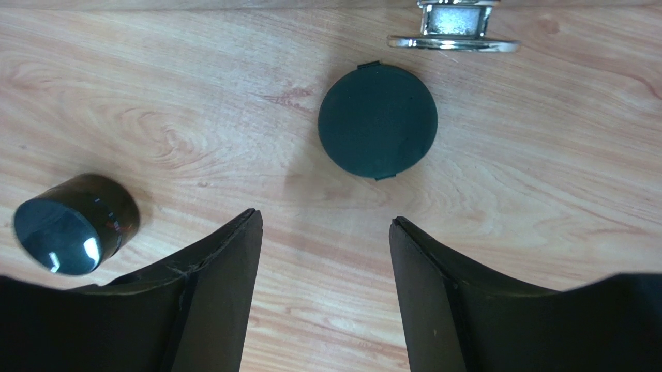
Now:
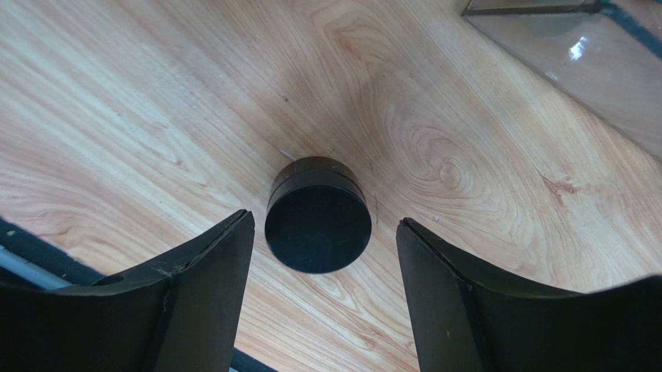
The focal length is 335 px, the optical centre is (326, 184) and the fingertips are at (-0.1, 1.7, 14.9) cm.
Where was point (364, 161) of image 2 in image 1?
[108, 163]
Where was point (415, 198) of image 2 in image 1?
[169, 175]
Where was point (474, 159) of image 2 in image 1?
[184, 116]
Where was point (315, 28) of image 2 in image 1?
out of view
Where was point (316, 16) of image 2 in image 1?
out of view
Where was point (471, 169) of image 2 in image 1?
[190, 125]
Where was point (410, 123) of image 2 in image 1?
[111, 116]
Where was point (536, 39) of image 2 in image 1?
out of view
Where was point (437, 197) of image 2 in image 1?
[186, 164]
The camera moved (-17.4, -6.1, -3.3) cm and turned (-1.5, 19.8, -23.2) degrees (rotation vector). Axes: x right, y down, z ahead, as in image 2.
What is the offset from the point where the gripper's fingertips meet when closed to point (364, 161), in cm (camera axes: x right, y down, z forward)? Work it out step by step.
Same point in image 1: (108, 163)
Lens distortion: small
Without the rotation = (108, 163) rotated by (1.5, -19.8, 23.2) degrees = (-71, 0)
Shift in x = -71 - 364 = -435 px
Pixels from centre = -71 - 326 = -397 px
Depth = (focal length · move right - pixels from centre · move ahead) / shift = (335 · (-17.4) - (-397) · (-3.3)) / (-435) = (-5829 - 1310.1) / (-435) = -7139.1 / (-435) = 16.4 cm
Right of the camera = (x - centre x) · depth / focal length = (364 - 326) · 16.4 / 335 = 1.9 cm
Down from the camera = (y - centre y) · depth / focal length = (161 - 184) · 16.4 / 335 = -1.1 cm
From the fingertips = (right, down, depth) - fingertips = (1.9, -1.1, 16.4) - (-0.1, 1.7, 14.9) = (2.0, -2.8, 1.5) cm
Between the fingers? no
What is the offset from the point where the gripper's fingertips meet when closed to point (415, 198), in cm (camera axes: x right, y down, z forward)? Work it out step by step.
Same point in image 1: (169, 175)
Lens distortion: small
Without the rotation = (169, 175) rotated by (1.5, -19.8, 23.2) degrees = (20, 57)
Shift in x = 20 - 415 = -395 px
Pixels from centre = 20 - 326 = -306 px
Depth = (focal length · move right - pixels from centre · move ahead) / shift = (335 · (-17.4) - (-306) · (-3.3)) / (-395) = (-5829 - 1009.8) / (-395) = -6838.8 / (-395) = 17.3 cm
Right of the camera = (x - centre x) · depth / focal length = (415 - 326) · 17.3 / 335 = 4.6 cm
Down from the camera = (y - centre y) · depth / focal length = (198 - 184) · 17.3 / 335 = 0.7 cm
From the fingertips = (right, down, depth) - fingertips = (4.6, 0.7, 17.3) - (-0.1, 1.7, 14.9) = (4.7, -1.0, 2.4) cm
Between the fingers? no
